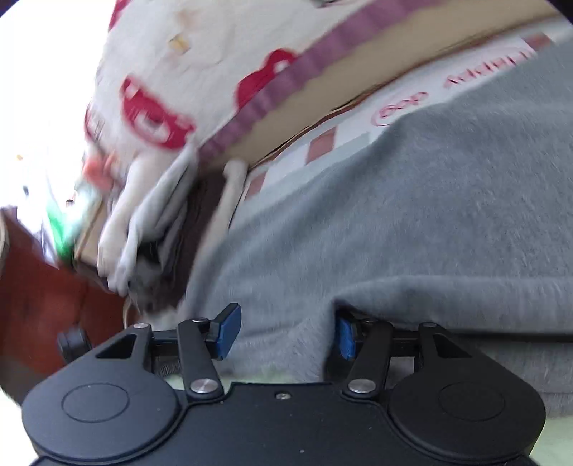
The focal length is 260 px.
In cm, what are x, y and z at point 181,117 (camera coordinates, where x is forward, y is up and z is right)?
(54.8, 31.0, -23.4)

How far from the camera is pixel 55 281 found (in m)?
0.564

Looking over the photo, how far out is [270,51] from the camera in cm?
37.4

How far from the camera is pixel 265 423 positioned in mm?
45

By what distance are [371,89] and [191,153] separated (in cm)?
43.1

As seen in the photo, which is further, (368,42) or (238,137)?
(238,137)

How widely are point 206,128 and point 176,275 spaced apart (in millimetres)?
343

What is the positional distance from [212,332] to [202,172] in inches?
26.21

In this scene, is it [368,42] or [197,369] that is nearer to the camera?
[197,369]

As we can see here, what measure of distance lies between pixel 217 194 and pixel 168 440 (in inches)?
24.19

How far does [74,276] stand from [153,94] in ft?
1.820

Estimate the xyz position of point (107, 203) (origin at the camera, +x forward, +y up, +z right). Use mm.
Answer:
(777, 154, -598)

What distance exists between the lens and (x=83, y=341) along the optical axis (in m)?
0.199

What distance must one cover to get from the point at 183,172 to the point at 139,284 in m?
0.271

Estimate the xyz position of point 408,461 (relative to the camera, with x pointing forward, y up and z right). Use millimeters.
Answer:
(33, -39, 23)

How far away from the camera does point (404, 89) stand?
332 mm

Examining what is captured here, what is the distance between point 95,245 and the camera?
0.845 m

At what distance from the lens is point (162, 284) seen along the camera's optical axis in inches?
18.90

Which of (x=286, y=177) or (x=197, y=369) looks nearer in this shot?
(x=197, y=369)

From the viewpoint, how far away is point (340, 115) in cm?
44.8

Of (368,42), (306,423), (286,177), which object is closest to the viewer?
(306,423)

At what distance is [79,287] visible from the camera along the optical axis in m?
0.620

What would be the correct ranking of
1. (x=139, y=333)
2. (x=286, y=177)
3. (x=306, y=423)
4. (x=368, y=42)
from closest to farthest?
(x=306, y=423) → (x=139, y=333) → (x=368, y=42) → (x=286, y=177)
